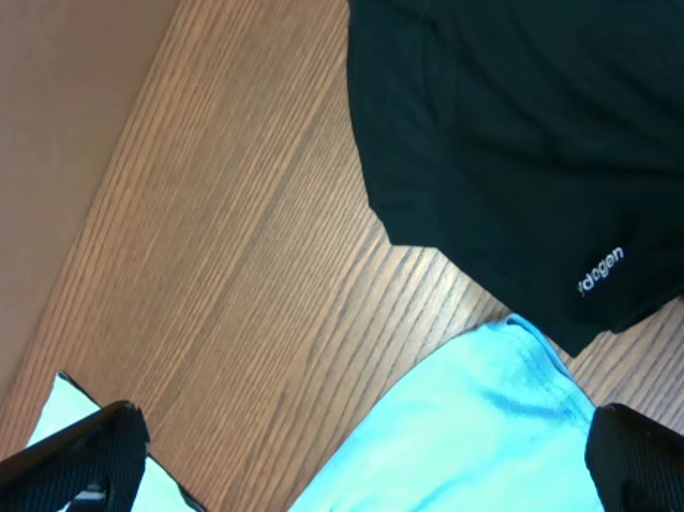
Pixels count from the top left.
Order pixel (205, 85) and pixel (394, 252) by distance to the camera: which is closest?
Answer: pixel (394, 252)
quick q: pixel (173, 326) farther from cam than pixel (659, 164)? (yes/no)
Answer: yes
Depth check: which is nearer the camera, pixel (211, 422) or pixel (494, 60)?
Answer: pixel (494, 60)
Find the distance between pixel (5, 66) and the camera.
Answer: approximately 33.3 centimetres
Find the distance between pixel (173, 326) and pixel (205, 85).
Answer: approximately 20.7 centimetres
